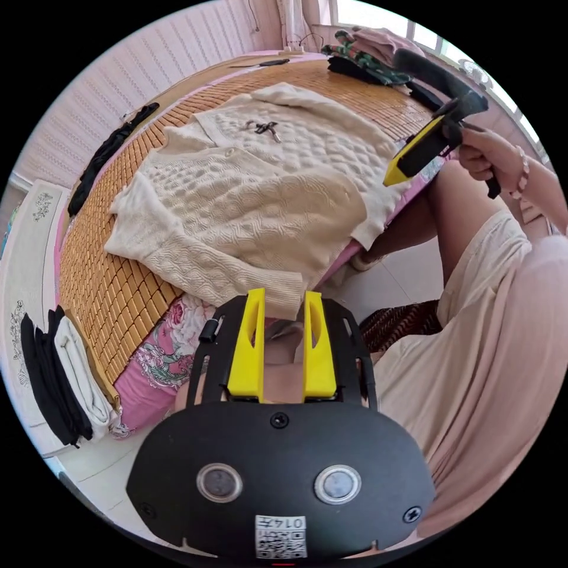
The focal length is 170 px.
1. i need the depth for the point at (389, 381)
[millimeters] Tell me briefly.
Around 141 millimeters.
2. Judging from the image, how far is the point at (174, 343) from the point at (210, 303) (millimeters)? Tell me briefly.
The distance is about 101 millimeters.
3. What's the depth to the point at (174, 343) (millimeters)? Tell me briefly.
It's roughly 224 millimeters from the lens.
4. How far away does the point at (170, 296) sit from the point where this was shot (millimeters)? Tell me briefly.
222 millimeters, roughly.
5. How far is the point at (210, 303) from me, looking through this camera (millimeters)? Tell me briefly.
That's 216 millimeters.
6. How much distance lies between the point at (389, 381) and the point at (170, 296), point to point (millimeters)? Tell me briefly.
Straight line: 313 millimeters.
